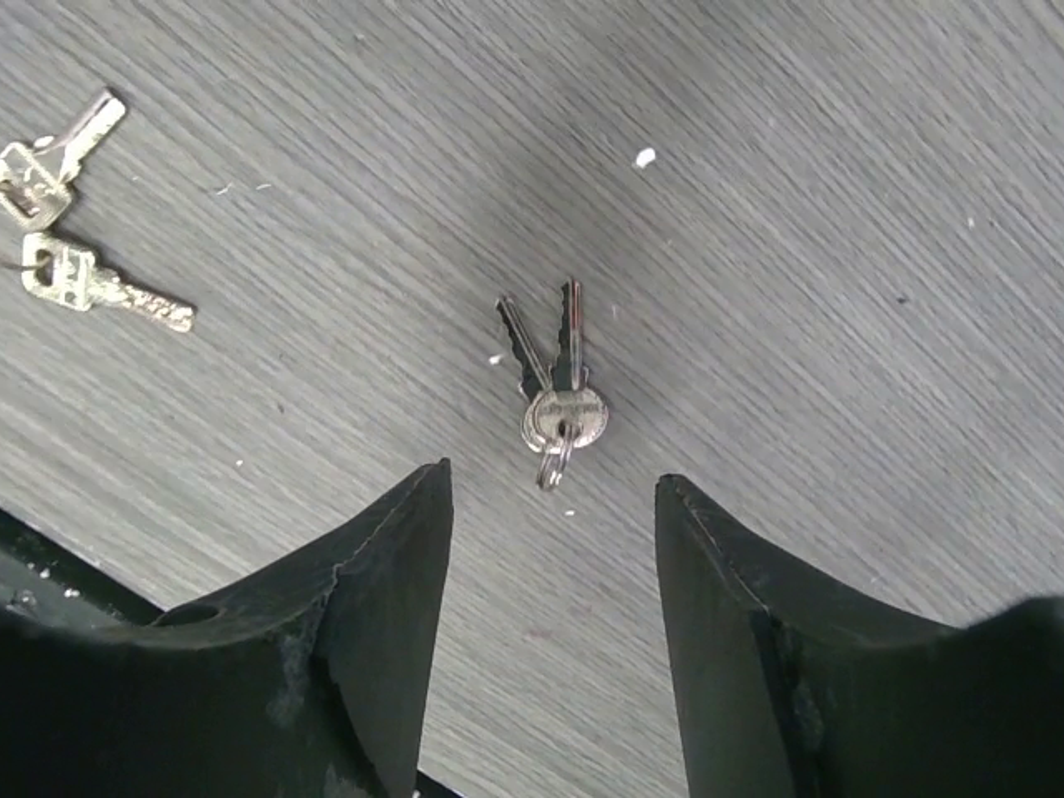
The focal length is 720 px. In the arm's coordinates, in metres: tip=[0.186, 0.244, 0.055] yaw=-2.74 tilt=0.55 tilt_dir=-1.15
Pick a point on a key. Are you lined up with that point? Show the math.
Key: pixel (70, 281)
Going straight down, the gripper lands at: (552, 409)
Error right in the image ≈ -0.119 m
Error up in the image ≈ 0.034 m
Image right, in the arm's axes = (cos(yaw), sin(yaw)) = (cos(-2.74), sin(-2.74)) = (-0.920, -0.391)
Image up, in the arm's axes = (-sin(yaw), cos(yaw)) = (0.391, -0.920)
Move = error right · image right + error up · image up = -0.119 · (-0.920, -0.391) + 0.034 · (0.391, -0.920) = (0.123, 0.015) m
Goal = tip + move = (0.186, 0.244) + (0.123, 0.015) = (0.309, 0.259) m
Distance to move = √(0.123² + 0.015²) = 0.124 m
Lined up (within 0.02 m)? 0.124 ≥ 0.02, so no
